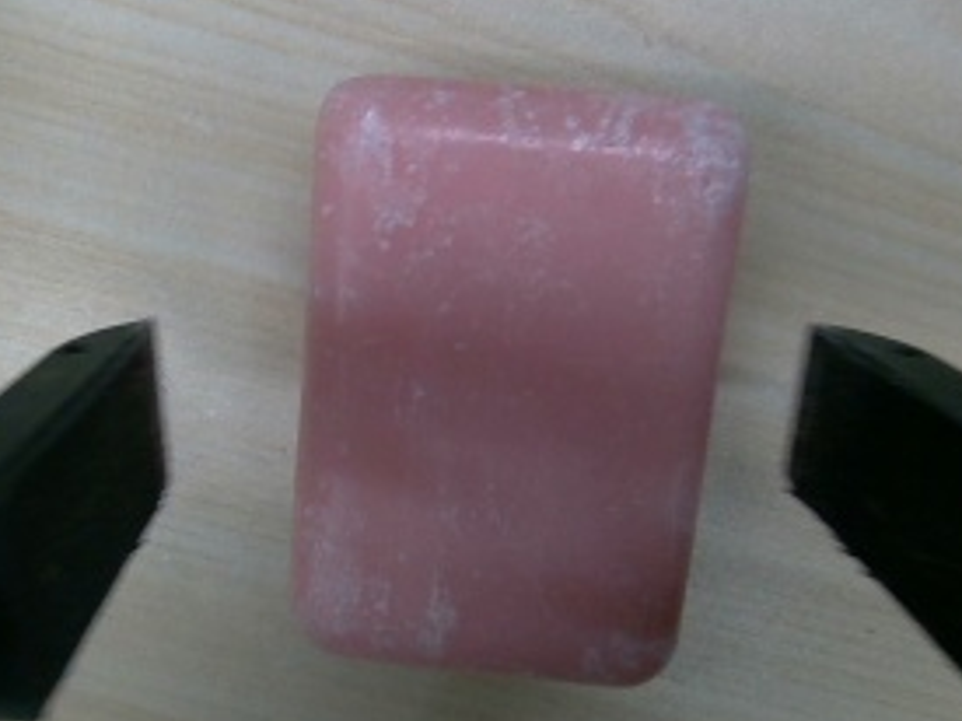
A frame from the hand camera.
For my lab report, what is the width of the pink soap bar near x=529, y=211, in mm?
49 mm
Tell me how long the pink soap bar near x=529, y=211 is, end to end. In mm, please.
73 mm
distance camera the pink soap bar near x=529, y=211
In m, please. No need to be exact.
0.09 m
